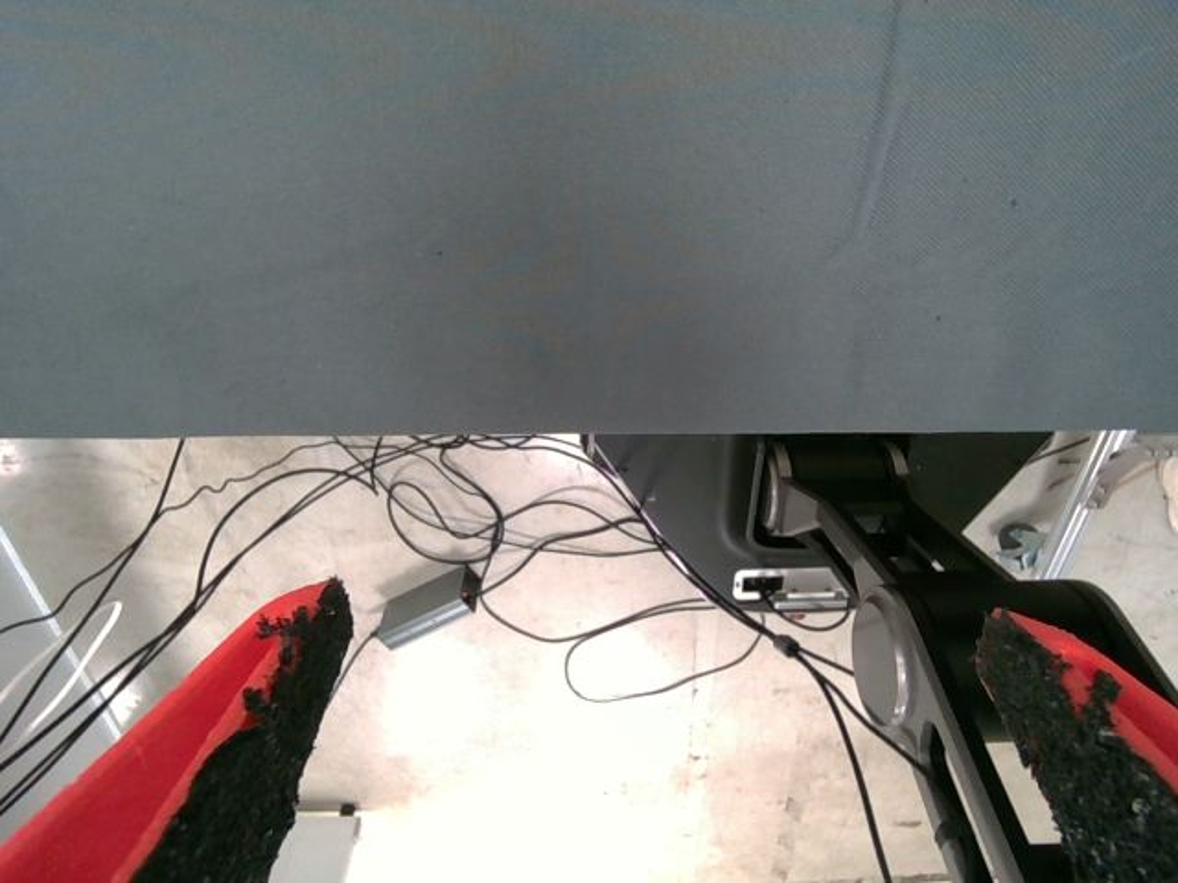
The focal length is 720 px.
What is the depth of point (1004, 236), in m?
0.219
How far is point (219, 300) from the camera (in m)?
0.224
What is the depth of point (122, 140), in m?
0.199
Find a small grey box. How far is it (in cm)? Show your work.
Position in the image: (444, 598)
Endpoints: (378, 629), (478, 583)
Size in the image = √((478 − 378)² + (629 − 583)²) = 110 px
Real size ≈ 23.2 cm
Distance from the camera = focal length × real size ÷ size in the image = 720 × 23.2 ÷ 110 = 151.9 cm
